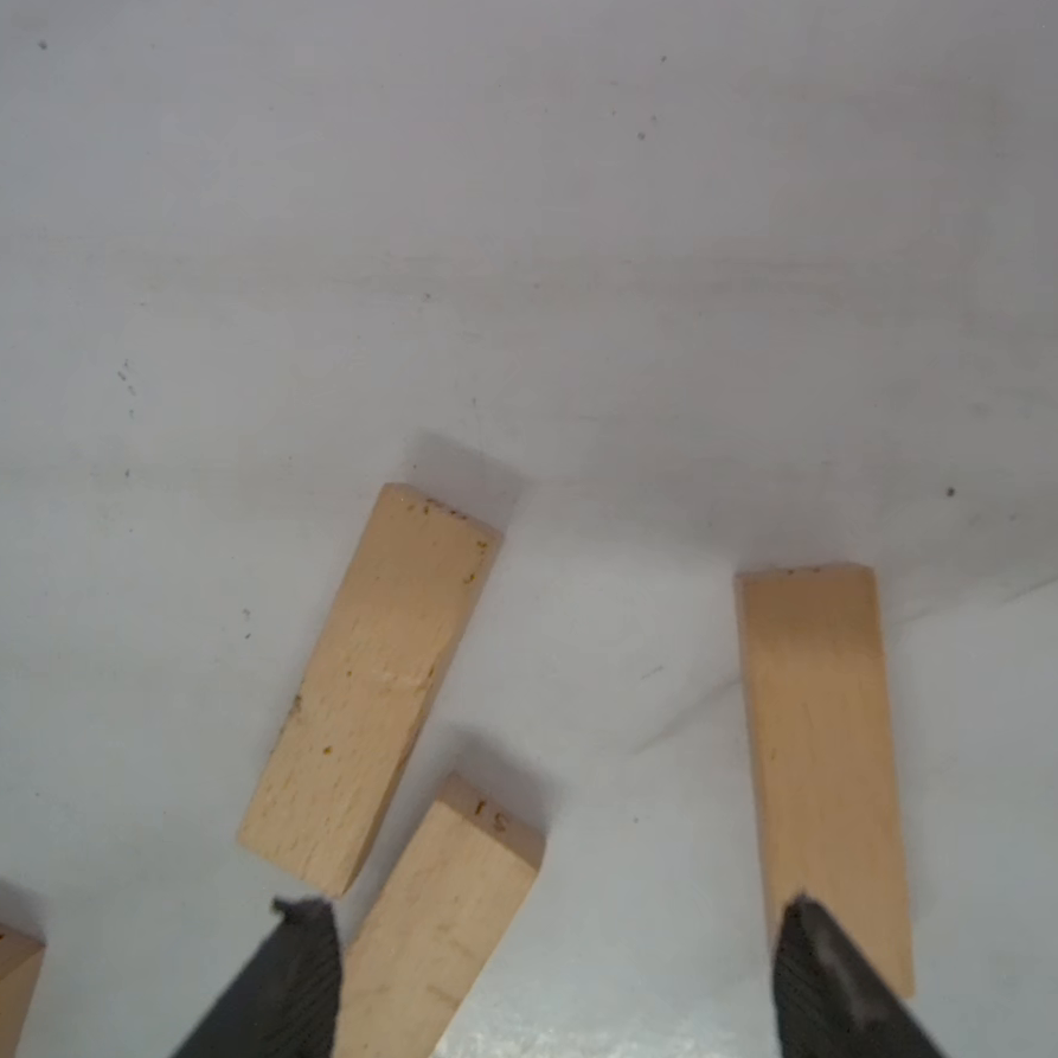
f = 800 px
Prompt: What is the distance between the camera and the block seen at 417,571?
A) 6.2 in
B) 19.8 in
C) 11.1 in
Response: A) 6.2 in

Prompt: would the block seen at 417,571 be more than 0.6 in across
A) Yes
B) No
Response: A) Yes

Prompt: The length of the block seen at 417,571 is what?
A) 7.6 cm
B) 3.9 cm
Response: A) 7.6 cm

